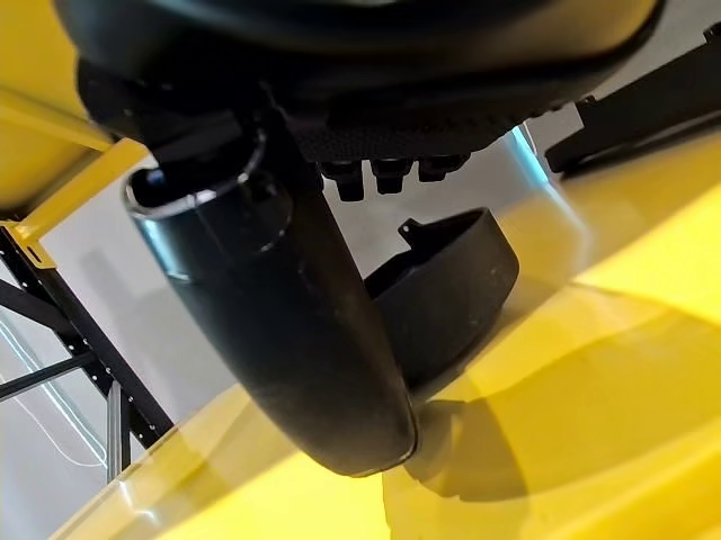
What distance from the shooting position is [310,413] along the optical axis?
0.228ft

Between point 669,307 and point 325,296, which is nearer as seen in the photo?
point 325,296

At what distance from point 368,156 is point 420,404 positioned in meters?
0.083

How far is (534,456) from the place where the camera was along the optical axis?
78 millimetres

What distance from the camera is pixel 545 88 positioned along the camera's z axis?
5.0 centimetres

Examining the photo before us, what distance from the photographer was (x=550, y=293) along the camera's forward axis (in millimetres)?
137

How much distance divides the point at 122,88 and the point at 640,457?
108mm

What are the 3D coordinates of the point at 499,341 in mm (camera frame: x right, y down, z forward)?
(51, 22, 124)

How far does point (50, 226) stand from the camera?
49.1 cm

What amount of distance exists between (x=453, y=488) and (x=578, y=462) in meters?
0.028

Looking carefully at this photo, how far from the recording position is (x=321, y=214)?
2.45 inches

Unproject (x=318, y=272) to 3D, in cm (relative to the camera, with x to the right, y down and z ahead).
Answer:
(-0.8, -0.1, 6.2)

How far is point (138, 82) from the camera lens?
0.161 feet

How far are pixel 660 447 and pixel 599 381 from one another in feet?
0.075

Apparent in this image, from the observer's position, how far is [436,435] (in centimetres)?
10.0

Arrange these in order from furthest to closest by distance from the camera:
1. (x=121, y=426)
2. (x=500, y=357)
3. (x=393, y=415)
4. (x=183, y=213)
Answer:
(x=121, y=426) > (x=500, y=357) > (x=393, y=415) > (x=183, y=213)

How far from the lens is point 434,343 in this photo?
120 mm

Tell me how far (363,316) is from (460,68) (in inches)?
1.76

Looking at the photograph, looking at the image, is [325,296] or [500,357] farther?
[500,357]

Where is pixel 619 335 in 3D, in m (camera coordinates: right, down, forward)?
(0.073, 0.016, 0.096)

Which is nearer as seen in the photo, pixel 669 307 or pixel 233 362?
pixel 233 362

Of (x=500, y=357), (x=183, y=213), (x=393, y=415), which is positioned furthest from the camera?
(x=500, y=357)

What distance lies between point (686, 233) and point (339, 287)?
0.447ft
